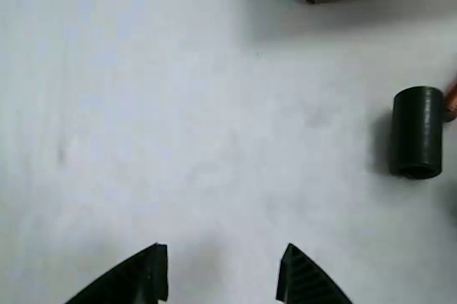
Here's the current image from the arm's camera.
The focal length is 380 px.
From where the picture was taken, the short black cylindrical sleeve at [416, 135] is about 14.6 cm away.
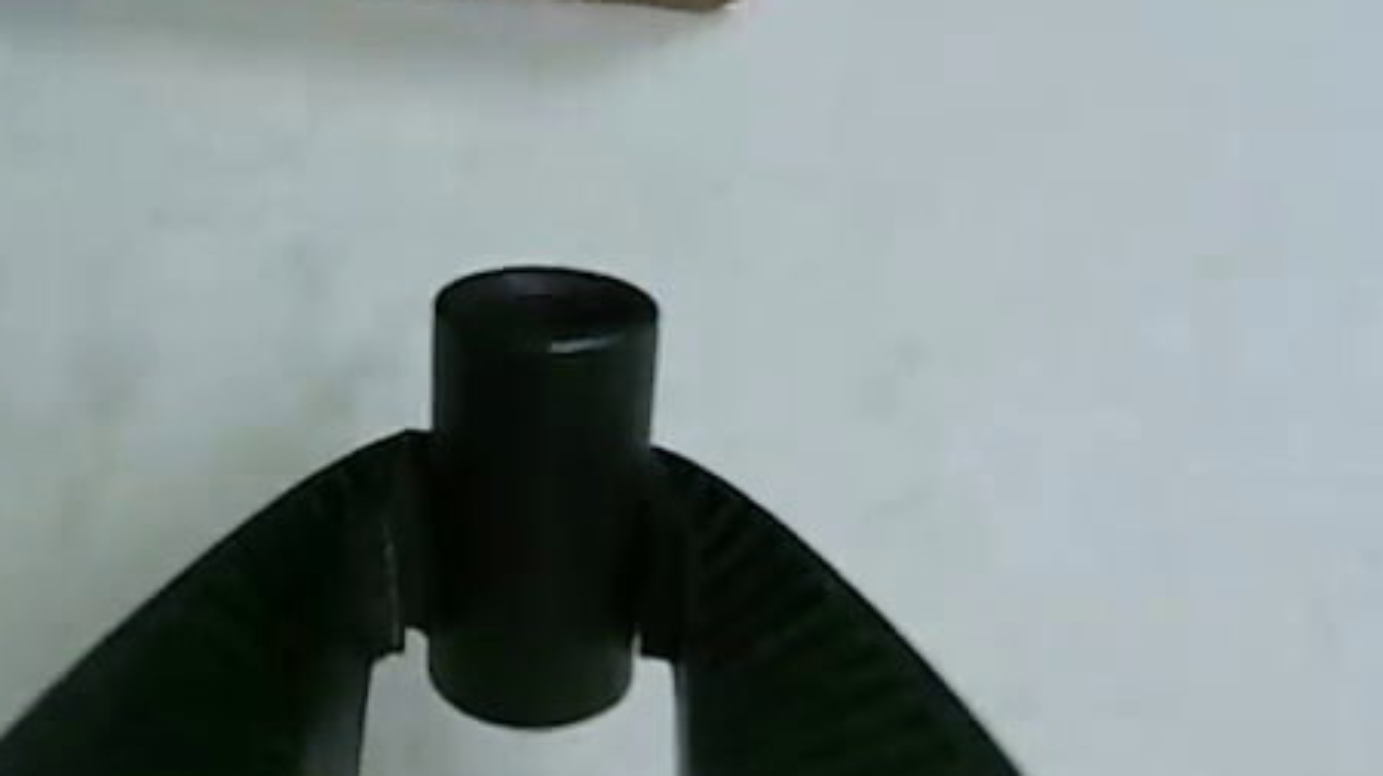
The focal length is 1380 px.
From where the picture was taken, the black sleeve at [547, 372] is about 11.5 cm away.
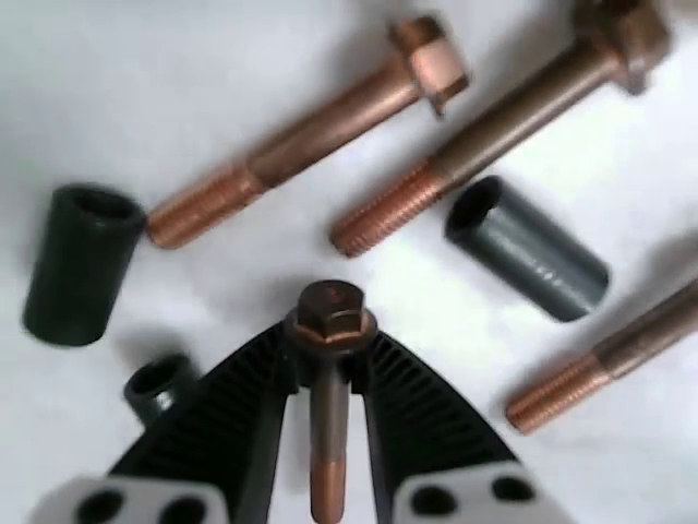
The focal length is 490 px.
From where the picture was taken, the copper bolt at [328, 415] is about 11.9 cm away.
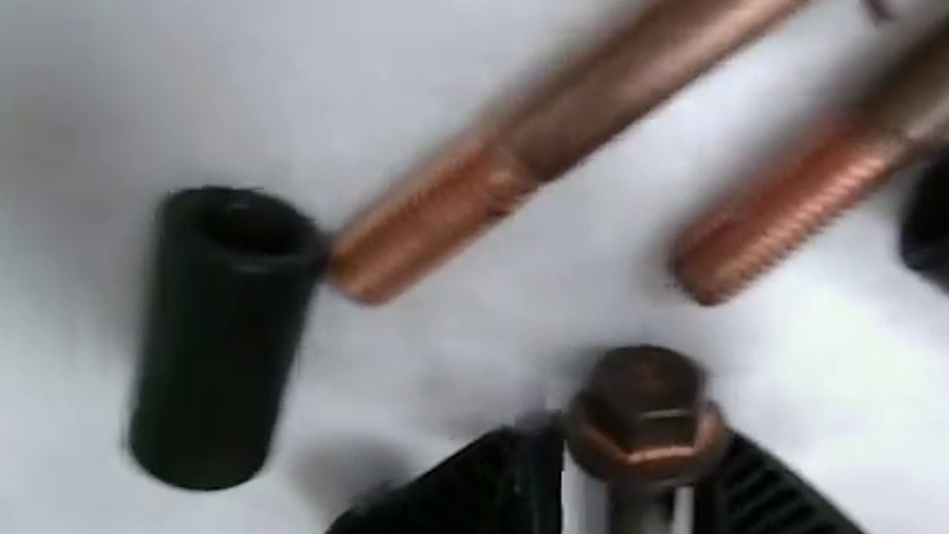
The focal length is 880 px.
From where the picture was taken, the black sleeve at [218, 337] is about 9.3 cm away.
